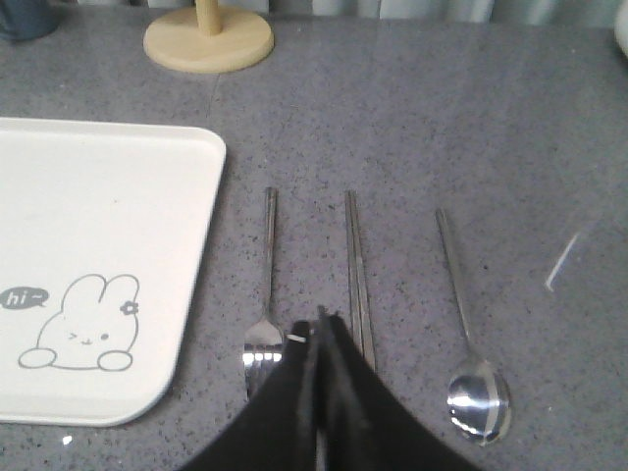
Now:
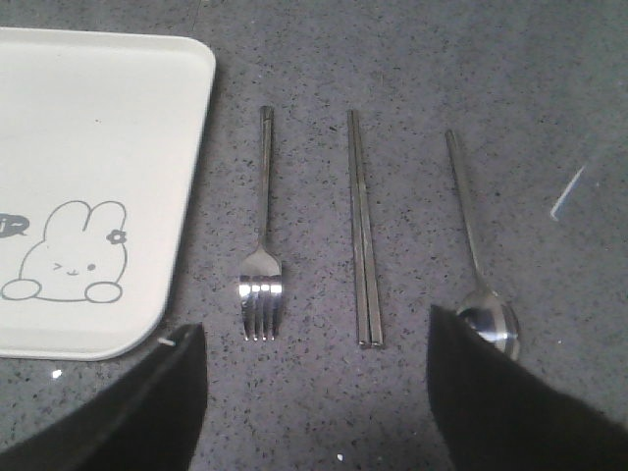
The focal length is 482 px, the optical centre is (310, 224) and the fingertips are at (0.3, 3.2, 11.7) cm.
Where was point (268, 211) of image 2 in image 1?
[271, 283]
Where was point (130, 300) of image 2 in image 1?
[139, 368]
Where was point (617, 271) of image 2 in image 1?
[602, 340]
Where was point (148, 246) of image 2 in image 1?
[159, 317]
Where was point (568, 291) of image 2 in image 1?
[556, 360]
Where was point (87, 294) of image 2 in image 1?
[100, 363]
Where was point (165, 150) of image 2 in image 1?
[177, 227]
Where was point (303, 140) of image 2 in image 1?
[305, 218]
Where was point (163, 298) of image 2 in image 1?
[171, 366]
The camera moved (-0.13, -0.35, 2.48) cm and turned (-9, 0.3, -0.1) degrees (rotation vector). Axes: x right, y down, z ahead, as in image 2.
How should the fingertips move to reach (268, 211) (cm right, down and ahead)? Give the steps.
In image 1: (271, 283)
Lens distortion: small
With the camera's turn undone = (271, 283) rotated by (9, -0.3, 0.1) degrees = (269, 207)
Parallax in y = 207 - 211 = -4 px, too small to triangulate
Depth ≈ 31.6 cm
Right of the camera = (x - centre x) × depth / focal length = (268 - 310) × 31.6 / 482 = -2.8 cm
Down from the camera = (y - centre y) × depth / focal length = (211 - 224) × 31.6 / 482 = -0.9 cm
Offset = (right, down, depth) - fingertips = (-2.8, -0.9, 31.6) - (0.3, 3.2, 11.7) = (-3.1, -4.1, 19.9) cm
Is that point where the fingertips would close? no
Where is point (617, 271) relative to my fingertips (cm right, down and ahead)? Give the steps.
In image 1: (602, 340)
Lens distortion: small
With the camera's turn undone = (602, 340) rotated by (9, -0.3, 0.1) degrees = (591, 262)
Parallax in x = 591 - 617 = -26 px
Pixels from centre = 591 - 310 = 281 px
Depth = (focal length × move right - pixels from centre × move ahead) / parallax = (482 × (-0.13) - 281 × 2.48) / (-26) = (-62.66 - 696.88) / (-26) = -759.54 / (-26) = 29.2 cm
Right of the camera ≈ 18.4 cm
Down from the camera ≈ 2.8 cm
Offset = (right, down, depth) - fingertips = (18.4, 2.8, 29.2) - (0.3, 3.2, 11.7) = (18.1, -0.4, 17.5) cm
Is that point where the fingertips would close? no
